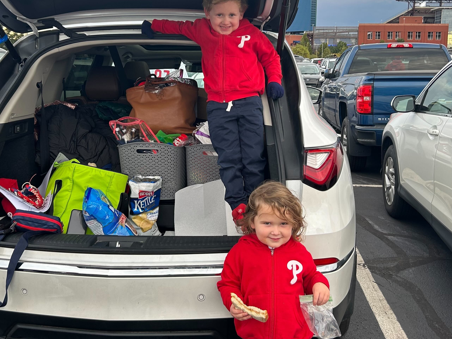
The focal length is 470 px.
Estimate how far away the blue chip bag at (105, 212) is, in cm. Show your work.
Edges: (87, 187), (134, 235)
Real size ≈ 38.8 cm
Size in pixels = √((134 − 87)² + (235 − 187)²) = 67 px
Distance from the camera = focal length × real size ÷ size in pixels = 470 × 38.8 ÷ 67 = 272.2 cm
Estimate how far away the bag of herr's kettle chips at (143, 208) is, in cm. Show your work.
Edges: (145, 176), (143, 234)
Real size ≈ 37.1 cm
Size in pixels = √((145 − 143)² + (234 − 176)²) = 58 px
Distance from the camera = focal length × real size ÷ size in pixels = 470 × 37.1 ÷ 58 = 300.6 cm
